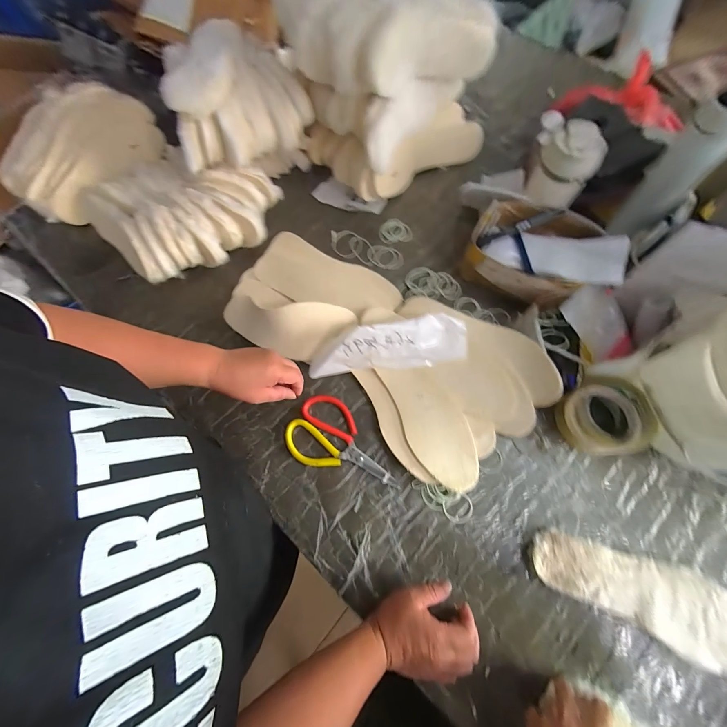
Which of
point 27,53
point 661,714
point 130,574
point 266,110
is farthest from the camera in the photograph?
point 27,53

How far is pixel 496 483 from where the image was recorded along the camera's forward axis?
458 millimetres

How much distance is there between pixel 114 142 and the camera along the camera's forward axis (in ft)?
2.130

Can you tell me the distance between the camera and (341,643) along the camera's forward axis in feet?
1.125

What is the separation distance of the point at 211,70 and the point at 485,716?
0.998 metres

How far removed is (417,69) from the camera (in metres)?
0.503

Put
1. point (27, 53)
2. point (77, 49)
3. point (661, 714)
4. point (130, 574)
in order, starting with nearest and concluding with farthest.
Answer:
point (130, 574) < point (661, 714) < point (77, 49) < point (27, 53)

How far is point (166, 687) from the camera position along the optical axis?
167mm

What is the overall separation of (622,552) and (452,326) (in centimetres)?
37.7

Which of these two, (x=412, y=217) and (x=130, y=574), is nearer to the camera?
(x=130, y=574)

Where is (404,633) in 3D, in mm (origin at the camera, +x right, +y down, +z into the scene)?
(48, 311, 353)

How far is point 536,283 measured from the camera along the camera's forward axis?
484 millimetres

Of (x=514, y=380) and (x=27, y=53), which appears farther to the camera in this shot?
(x=27, y=53)

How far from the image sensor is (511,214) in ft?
1.791

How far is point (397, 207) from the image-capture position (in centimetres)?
64.1

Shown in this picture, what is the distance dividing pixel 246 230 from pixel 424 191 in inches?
14.68

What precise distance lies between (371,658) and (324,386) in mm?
349

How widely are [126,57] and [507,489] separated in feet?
3.895

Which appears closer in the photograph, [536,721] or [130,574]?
[130,574]

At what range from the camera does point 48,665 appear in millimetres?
140

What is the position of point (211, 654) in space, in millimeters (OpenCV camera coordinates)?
(-95, 182, 192)

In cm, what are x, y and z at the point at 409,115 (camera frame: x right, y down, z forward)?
(8.3, -44.9, 55.6)

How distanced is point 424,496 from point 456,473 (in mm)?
59
